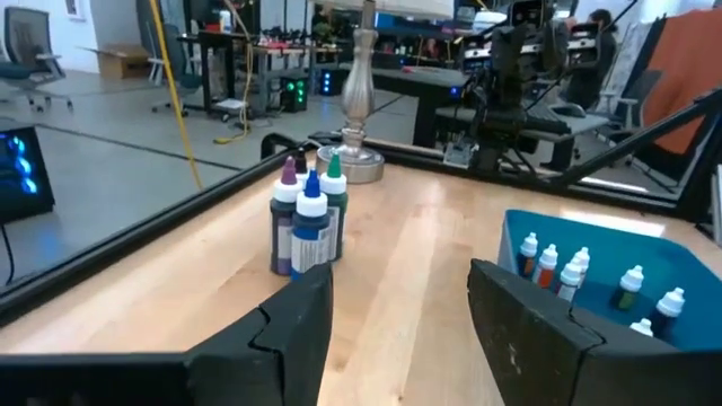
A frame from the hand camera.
Question: How far am I from the small bottle at (630, 282), measured at the fingertips?
A. 142.9 cm B. 36.7 cm C. 72.5 cm D. 281.9 cm
Answer: B

Question: The food coloring bottle at (287, 187): how far in front of the fingers, along the direction the hand points?
A. 36.0 cm B. 14.2 cm C. 22.6 cm
Answer: C

Question: Please report the left/right offset of the food coloring bottle at (287, 187) from the gripper.
A. 8.2 cm right B. 8.2 cm left
Answer: B

